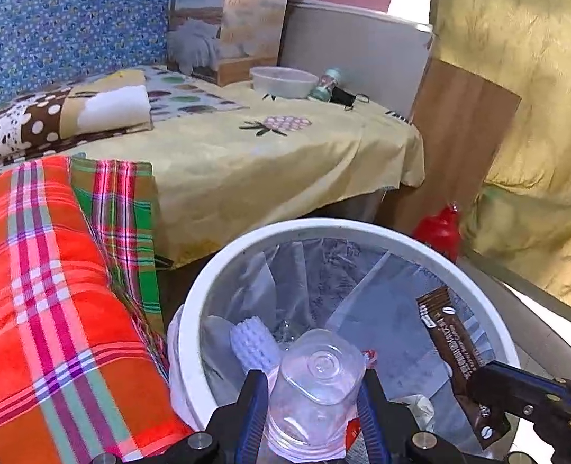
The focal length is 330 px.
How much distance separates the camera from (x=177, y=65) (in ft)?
3.906

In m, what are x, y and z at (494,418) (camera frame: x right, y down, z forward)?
(0.108, 0.092, 0.122)

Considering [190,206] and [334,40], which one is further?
[334,40]

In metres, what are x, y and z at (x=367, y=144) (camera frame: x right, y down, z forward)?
(0.198, -0.225, 0.780)

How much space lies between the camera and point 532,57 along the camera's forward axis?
637 mm

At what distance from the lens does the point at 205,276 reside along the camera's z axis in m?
0.211

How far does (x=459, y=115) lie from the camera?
824mm

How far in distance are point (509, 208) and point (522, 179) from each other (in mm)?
102

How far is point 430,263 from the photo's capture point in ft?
0.892

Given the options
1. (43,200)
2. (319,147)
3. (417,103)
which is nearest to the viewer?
(43,200)

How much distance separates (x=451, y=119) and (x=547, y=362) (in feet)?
2.840

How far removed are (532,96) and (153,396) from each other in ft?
3.474

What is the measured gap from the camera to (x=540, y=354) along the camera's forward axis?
2.622 feet

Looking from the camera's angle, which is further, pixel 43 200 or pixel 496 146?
pixel 496 146

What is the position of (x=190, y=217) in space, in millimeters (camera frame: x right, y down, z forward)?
(-165, -29, 554)

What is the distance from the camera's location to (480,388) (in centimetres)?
12.8

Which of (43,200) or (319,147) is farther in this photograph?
(319,147)

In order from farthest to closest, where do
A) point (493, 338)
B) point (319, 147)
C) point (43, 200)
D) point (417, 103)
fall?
point (417, 103)
point (319, 147)
point (43, 200)
point (493, 338)

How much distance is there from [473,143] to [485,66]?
0.853 ft

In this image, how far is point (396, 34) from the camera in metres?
0.869

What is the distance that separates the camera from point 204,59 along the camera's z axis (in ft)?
3.484

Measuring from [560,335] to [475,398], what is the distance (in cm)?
103.4

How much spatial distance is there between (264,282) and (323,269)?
0.211 ft
